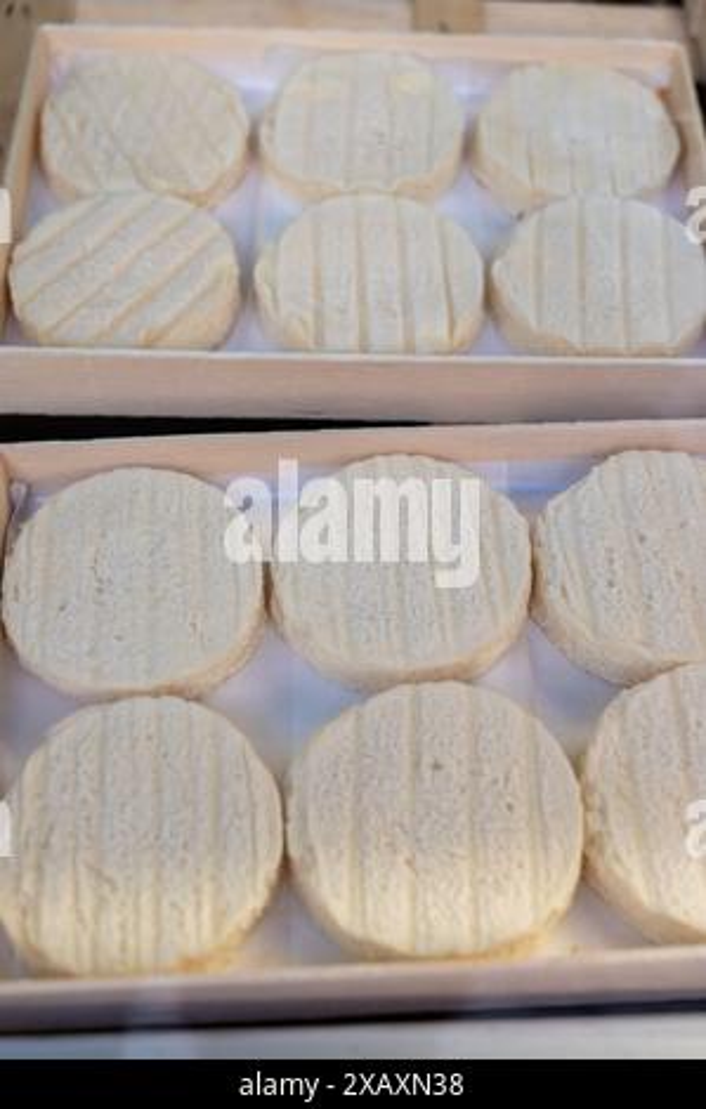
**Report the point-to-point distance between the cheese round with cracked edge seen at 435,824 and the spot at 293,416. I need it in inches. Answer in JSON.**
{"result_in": 7.4}

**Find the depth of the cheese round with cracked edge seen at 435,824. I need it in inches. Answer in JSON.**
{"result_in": 24.7}

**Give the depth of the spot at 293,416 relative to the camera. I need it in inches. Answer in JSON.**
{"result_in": 29.4}

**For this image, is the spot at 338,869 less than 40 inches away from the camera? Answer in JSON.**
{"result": true}

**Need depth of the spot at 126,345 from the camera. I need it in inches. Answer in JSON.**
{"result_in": 29.4}

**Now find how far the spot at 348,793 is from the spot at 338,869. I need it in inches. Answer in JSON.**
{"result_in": 1.1}

